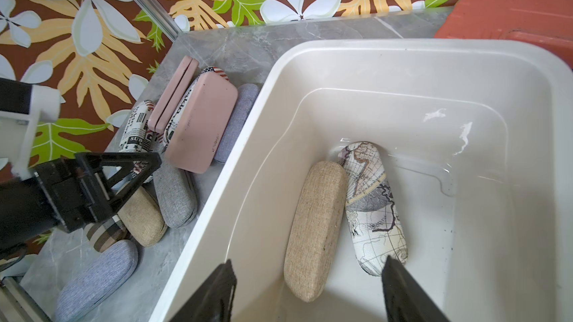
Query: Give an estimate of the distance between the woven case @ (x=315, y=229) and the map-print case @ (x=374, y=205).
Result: 3.1 inches.
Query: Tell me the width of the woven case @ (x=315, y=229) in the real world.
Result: 2.4 inches.
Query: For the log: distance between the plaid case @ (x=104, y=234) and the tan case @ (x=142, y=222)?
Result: 3.6 inches.
